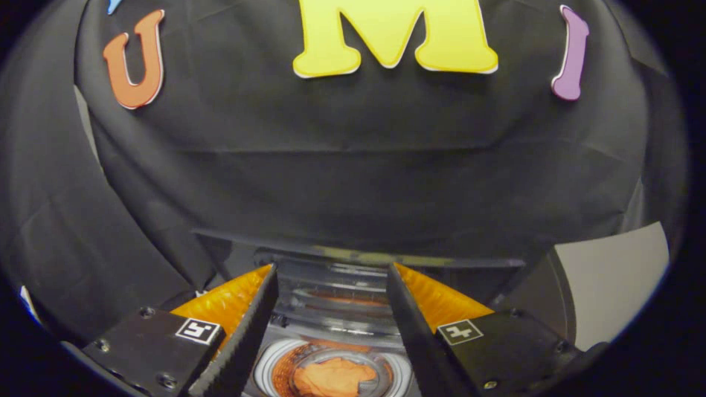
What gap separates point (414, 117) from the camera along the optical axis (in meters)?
0.408

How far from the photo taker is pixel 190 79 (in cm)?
37.0

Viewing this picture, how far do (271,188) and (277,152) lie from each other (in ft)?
0.406

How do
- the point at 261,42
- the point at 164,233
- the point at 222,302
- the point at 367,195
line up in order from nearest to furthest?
the point at 222,302, the point at 261,42, the point at 367,195, the point at 164,233

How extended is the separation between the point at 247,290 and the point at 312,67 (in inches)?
15.38

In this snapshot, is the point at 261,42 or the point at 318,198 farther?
the point at 318,198

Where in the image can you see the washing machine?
(331, 320)

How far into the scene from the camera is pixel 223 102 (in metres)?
0.410

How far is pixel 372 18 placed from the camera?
27.0 cm

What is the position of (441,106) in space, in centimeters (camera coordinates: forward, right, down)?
(38.7, 16.6, -18.8)

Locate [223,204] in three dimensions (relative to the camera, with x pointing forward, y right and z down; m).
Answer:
(0.634, -0.379, 0.027)

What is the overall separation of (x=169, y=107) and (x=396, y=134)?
54.6cm

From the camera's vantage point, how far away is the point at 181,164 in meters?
0.542

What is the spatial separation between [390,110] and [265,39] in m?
0.278

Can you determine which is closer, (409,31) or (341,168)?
(409,31)

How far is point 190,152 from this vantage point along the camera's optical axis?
0.512 m

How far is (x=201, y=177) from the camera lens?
56.9 centimetres

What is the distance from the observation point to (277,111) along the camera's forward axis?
1.381 ft
